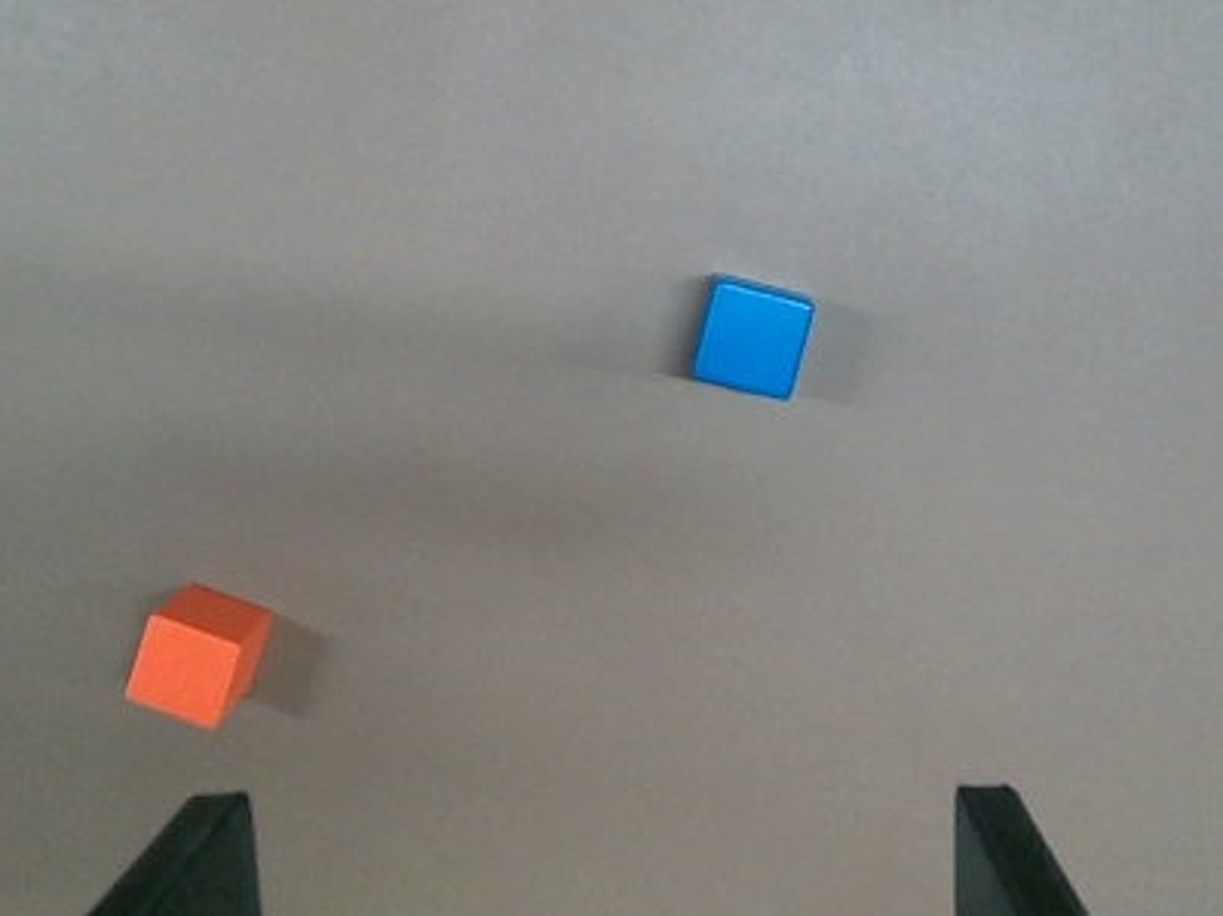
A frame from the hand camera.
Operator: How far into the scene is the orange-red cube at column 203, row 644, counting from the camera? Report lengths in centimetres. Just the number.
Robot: 60.6
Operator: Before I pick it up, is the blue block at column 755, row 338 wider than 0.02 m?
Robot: Yes
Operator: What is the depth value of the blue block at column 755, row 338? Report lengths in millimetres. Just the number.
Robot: 577
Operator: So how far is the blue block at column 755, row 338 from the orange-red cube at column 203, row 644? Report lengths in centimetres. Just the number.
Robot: 32.3
